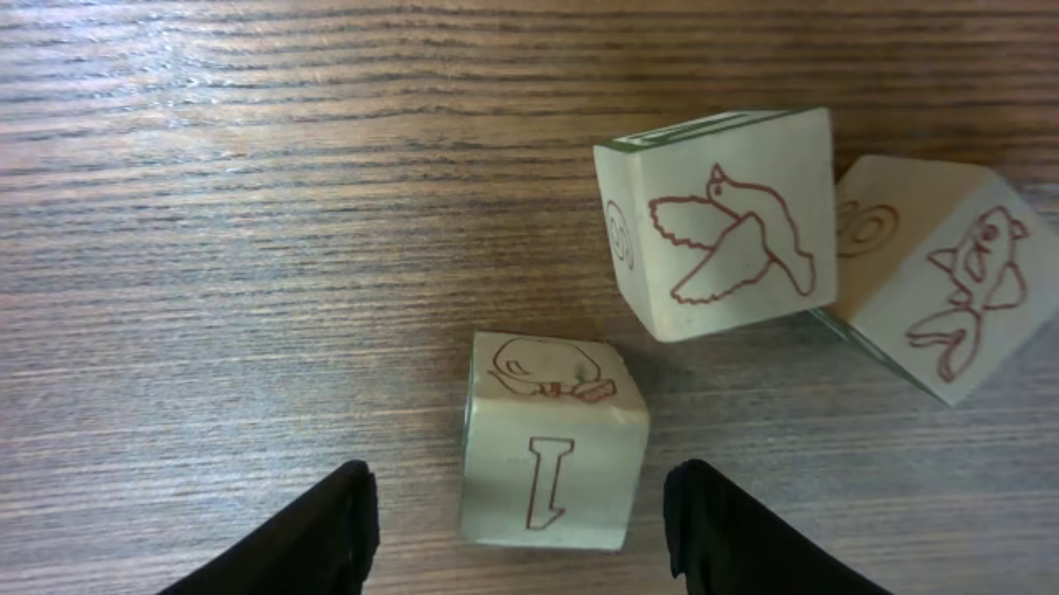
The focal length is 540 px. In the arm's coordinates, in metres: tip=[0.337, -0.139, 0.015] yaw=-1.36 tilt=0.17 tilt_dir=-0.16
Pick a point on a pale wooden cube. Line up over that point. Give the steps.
Pale wooden cube: at (556, 410)
Where the gripper would land: (526, 488)
Gap right in the picture ≈ 0.005 m
Gap up in the picture ≈ 0.017 m
Picture right, in the arm's axes = (cos(yaw), sin(yaw)) = (cos(-1.36), sin(-1.36)) = (0.209, -0.978)
Picture up, in the arm's axes = (-sin(yaw), cos(yaw)) = (0.978, 0.209)
Move = gap right · picture right + gap up · picture up = 0.005 · (0.209, -0.978) + 0.017 · (0.978, 0.209) = (0.018, -0.001) m
Goal = tip + move = (0.337, -0.139) + (0.018, -0.001) = (0.355, -0.140) m
Distance to move = √(0.018² + (-0.001)²) = 0.018 m
Lined up before the move (within 0.02 m)? 0.018 < 0.02, so yes
